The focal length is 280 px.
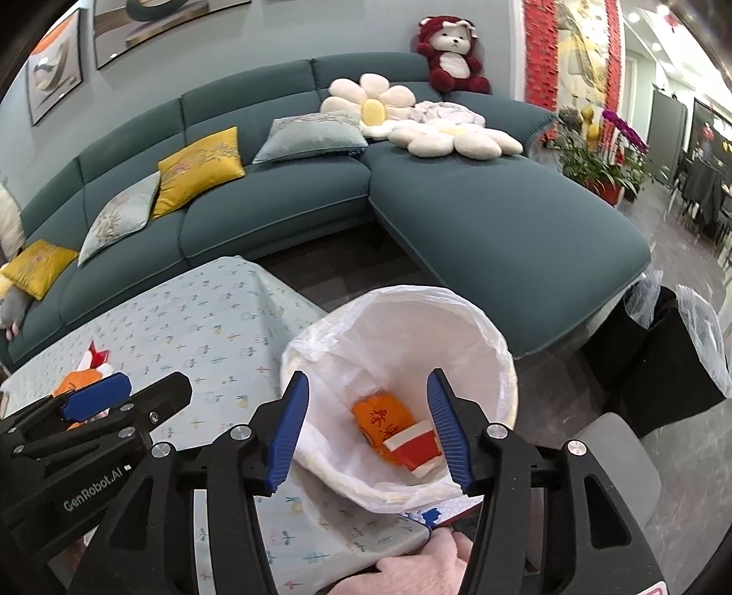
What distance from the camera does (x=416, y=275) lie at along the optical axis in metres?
1.083

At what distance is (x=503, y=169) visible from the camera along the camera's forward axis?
0.747m

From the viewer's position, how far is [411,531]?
270mm

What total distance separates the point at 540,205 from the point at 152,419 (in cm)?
82.4

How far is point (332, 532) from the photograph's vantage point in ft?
0.682

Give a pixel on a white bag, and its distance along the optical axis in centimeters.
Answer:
(458, 321), 34.2 centimeters

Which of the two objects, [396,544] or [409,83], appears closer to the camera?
[396,544]

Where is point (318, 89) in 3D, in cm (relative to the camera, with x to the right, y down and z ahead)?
(-26.1, -115.1, 114.9)

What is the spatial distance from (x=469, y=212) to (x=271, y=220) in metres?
0.609

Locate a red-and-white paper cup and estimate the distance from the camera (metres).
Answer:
(419, 446), 0.381 metres

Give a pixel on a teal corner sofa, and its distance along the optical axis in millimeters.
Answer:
[481,215], 597 millimeters

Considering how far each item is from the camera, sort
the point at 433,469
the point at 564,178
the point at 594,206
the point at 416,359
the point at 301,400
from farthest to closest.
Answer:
1. the point at 564,178
2. the point at 594,206
3. the point at 416,359
4. the point at 433,469
5. the point at 301,400

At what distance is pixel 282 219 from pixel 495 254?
0.669m

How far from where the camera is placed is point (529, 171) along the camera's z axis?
75.6cm

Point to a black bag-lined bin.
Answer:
(664, 348)

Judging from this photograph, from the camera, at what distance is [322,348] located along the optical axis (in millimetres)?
321

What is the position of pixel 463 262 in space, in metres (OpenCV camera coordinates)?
(0.198, -0.094, 0.560)

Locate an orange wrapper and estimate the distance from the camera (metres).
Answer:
[380,421], 0.432 metres

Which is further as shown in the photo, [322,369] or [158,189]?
[158,189]

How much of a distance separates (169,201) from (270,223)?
1.581 ft

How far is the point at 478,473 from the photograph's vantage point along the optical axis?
0.214 ft

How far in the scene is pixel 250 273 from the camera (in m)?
0.472
